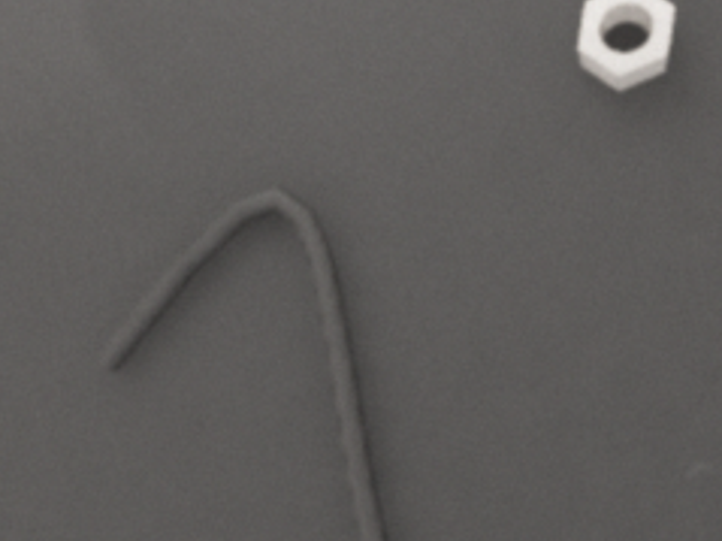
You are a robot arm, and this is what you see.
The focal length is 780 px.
Camera-to-nut at column 614, row 13 range? A rough figure will do.
Answer: 7 inches.
Which would the camera see as farther away: the surface at column 234, row 179 or the surface at column 533, row 294?
Answer: The surface at column 234, row 179.
From the camera's point of view, is the surface at column 412, row 385 or the surface at column 52, row 327 farther away?
Answer: The surface at column 52, row 327.
Work out how far the nut at column 614, row 13 is from the surface at column 533, row 294. A rough figure will do.
Answer: 3 inches.
